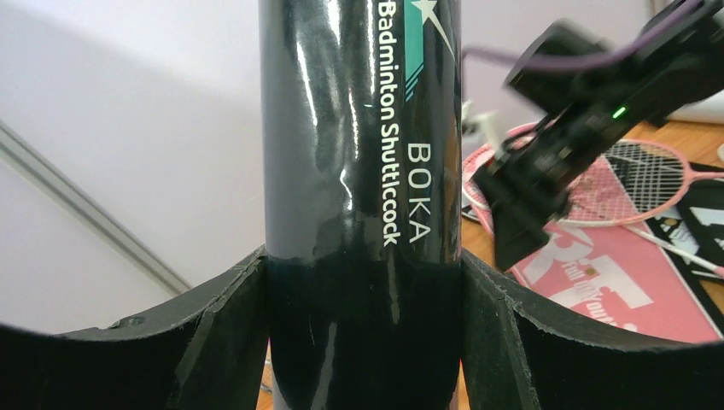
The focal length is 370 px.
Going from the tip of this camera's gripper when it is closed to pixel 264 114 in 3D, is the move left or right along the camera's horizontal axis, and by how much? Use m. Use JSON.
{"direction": "left", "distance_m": 0.030}

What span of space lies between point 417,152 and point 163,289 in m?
0.743

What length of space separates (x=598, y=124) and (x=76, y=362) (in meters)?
0.374

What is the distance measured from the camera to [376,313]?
10.0cm

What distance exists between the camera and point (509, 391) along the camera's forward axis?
84 millimetres

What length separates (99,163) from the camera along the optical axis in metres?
0.626

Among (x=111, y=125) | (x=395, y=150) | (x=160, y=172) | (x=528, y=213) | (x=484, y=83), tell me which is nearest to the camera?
(x=395, y=150)

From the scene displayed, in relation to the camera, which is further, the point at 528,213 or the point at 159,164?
the point at 159,164

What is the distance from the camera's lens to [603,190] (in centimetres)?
55.4

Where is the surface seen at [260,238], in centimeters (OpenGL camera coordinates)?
(-22.3, -6.2, -76.2)

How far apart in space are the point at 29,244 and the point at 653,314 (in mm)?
793

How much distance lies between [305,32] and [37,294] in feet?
2.017

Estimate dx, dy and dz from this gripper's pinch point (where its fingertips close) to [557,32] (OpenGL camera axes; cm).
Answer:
(15.6, 16.1, -15.0)

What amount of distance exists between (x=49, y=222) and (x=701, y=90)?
0.789 m

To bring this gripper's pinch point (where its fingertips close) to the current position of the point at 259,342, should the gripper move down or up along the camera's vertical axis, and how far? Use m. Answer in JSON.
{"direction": "down", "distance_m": 0.023}

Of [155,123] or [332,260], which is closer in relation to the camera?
[332,260]

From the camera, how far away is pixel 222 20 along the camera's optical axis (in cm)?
60.3

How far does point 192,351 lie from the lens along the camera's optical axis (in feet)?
0.226

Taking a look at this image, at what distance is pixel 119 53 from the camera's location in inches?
22.78

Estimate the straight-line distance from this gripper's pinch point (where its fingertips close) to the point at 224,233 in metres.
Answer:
0.653

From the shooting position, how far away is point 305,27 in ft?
0.320

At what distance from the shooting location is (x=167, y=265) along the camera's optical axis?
72.5 centimetres

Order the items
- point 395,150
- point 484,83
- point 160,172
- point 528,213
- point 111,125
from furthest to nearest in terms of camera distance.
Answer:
point 484,83
point 160,172
point 111,125
point 528,213
point 395,150

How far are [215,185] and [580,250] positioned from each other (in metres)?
0.618

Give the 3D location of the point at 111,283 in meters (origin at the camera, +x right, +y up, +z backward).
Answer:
(-0.422, -0.122, -0.599)

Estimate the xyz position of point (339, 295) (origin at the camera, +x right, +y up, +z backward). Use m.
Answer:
(-0.008, -0.023, -0.100)

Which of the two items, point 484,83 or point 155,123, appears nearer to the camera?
point 155,123
